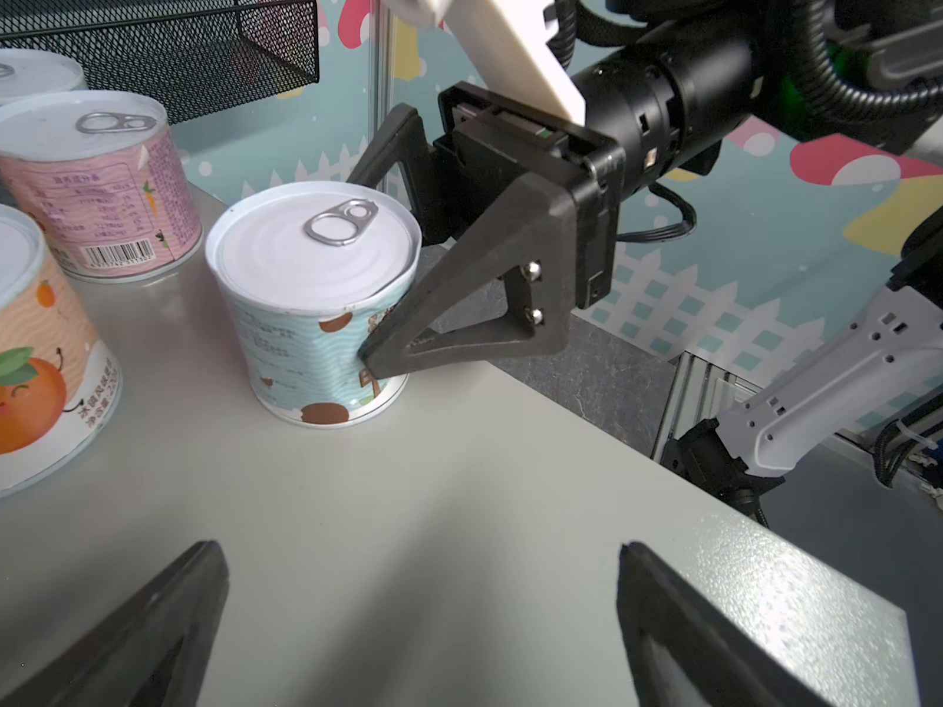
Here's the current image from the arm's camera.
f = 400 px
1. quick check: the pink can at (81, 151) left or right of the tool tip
left
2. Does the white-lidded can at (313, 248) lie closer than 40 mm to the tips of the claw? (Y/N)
N
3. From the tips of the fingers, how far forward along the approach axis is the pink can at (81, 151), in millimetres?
127 mm
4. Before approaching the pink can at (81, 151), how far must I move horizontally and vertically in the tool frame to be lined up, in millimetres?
left 143 mm, up 80 mm
